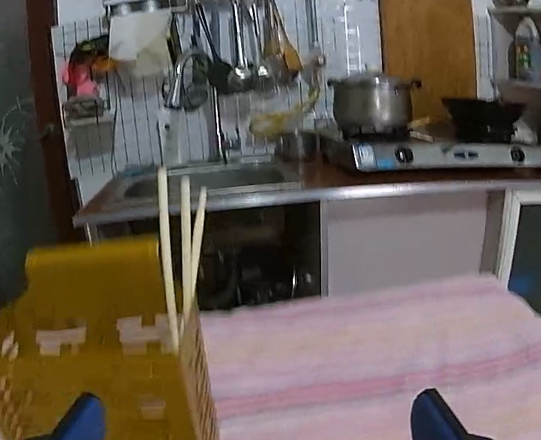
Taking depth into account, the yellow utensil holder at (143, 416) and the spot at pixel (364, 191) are 90 centimeters apart.
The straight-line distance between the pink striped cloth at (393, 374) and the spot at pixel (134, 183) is 109 centimeters.
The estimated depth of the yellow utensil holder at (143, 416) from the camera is 22 centimeters.
